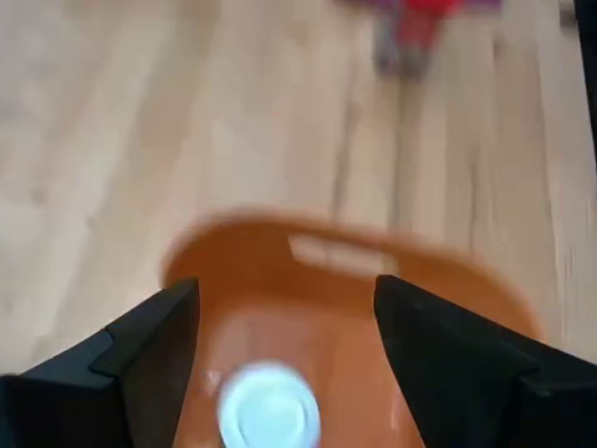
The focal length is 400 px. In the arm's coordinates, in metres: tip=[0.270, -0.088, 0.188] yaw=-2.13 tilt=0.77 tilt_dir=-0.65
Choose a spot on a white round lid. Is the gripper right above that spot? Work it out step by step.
White round lid: at (268, 407)
Spot straight below the gripper: (234, 366)
Gap right in the image ≈ 0.009 m
Gap up in the image ≈ -0.027 m
Image right, in the arm's axes = (cos(yaw), sin(yaw)) = (cos(-2.13), sin(-2.13)) = (-0.531, -0.848)
Image up, in the arm's axes = (-sin(yaw), cos(yaw)) = (0.848, -0.531)
Move = gap right · image right + gap up · image up = 0.009 · (-0.531, -0.848) + (-0.027) · (0.848, -0.531) = (-0.028, 0.007) m
Goal = tip + move = (0.270, -0.088) + (-0.028, 0.007) = (0.242, -0.081) m
Distance to move = √((-0.028)² + 0.007²) = 0.029 m
Lined up (within 0.02 m)? 0.029 ≥ 0.02, so no
